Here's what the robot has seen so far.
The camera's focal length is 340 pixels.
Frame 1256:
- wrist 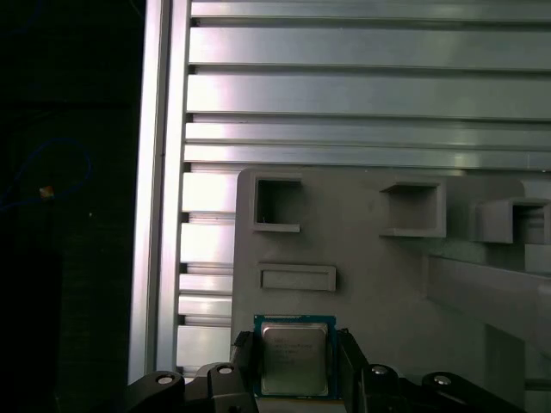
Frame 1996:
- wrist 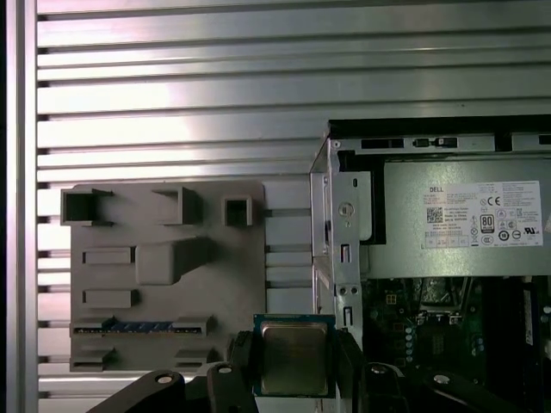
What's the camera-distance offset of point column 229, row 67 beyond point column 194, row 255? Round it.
3 inches
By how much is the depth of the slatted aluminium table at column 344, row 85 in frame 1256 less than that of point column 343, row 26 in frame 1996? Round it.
5 inches
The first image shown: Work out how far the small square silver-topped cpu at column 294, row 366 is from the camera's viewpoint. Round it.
6 inches
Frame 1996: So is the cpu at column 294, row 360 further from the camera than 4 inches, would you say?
Yes
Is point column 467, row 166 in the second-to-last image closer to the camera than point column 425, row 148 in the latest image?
No
